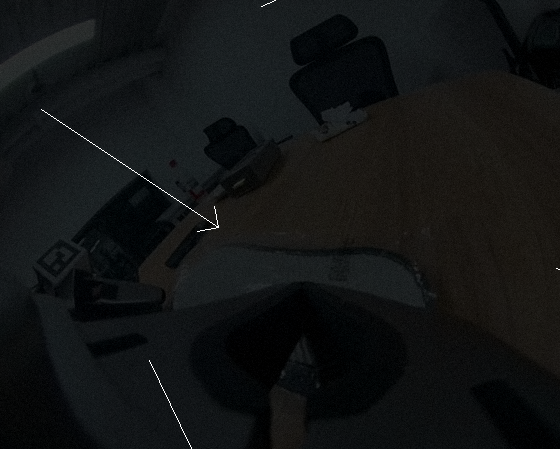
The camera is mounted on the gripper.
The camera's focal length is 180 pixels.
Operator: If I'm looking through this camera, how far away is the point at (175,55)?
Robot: 5ft
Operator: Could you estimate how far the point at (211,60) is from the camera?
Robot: 4ft
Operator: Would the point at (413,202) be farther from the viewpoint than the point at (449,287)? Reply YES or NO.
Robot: YES
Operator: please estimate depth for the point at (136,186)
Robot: 7ft
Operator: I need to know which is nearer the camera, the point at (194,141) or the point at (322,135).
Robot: The point at (322,135)
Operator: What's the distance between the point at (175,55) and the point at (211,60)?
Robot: 2ft
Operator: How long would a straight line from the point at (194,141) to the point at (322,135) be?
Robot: 8ft
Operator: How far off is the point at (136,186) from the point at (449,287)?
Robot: 10ft
